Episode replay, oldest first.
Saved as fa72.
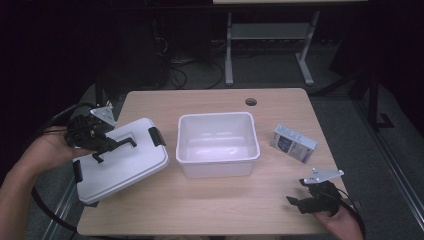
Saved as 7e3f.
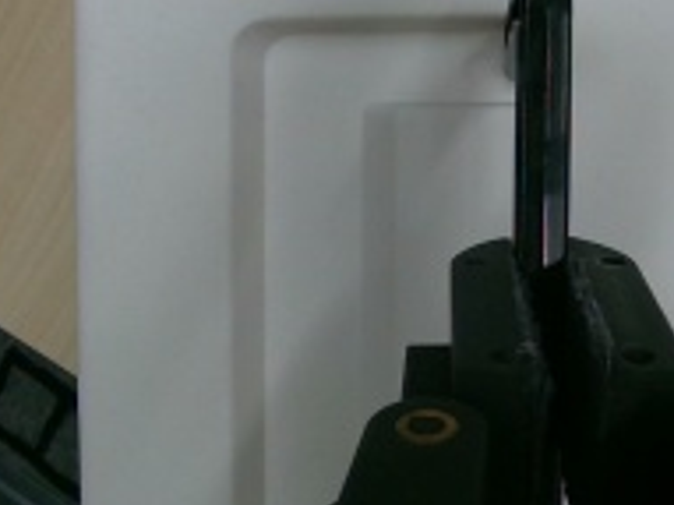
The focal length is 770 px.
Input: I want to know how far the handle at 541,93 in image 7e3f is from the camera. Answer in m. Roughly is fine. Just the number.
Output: 0.10
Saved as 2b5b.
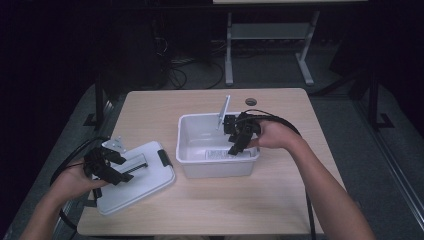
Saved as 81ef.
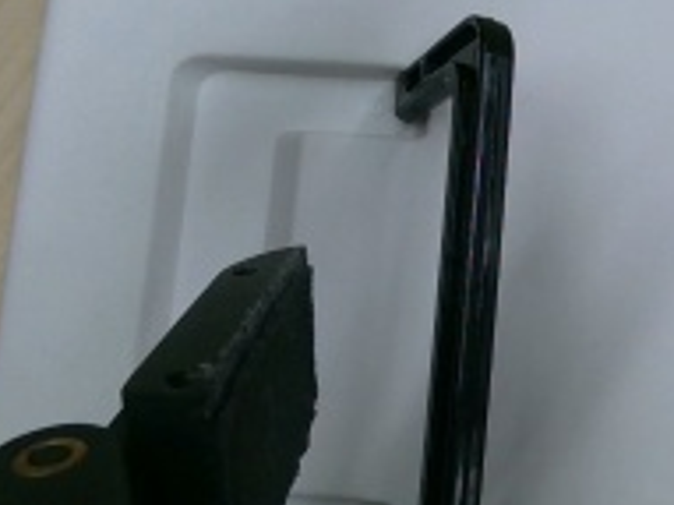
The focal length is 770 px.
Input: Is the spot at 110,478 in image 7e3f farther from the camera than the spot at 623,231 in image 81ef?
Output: Yes.
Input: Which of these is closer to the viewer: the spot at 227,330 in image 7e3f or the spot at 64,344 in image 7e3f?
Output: spot at 227,330 in image 7e3f
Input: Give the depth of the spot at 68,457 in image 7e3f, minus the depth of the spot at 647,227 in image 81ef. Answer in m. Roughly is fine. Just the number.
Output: 0.98
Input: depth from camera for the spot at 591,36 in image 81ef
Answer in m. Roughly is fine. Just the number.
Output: 0.17
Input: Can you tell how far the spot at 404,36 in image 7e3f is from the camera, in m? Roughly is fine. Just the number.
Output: 0.17
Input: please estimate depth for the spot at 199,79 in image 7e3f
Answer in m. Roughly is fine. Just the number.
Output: 0.18
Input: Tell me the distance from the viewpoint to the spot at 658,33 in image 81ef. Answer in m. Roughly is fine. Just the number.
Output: 0.16
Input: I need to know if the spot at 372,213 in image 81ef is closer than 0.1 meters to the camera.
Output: No.
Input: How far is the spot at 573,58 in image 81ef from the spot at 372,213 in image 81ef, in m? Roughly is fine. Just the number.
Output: 0.06
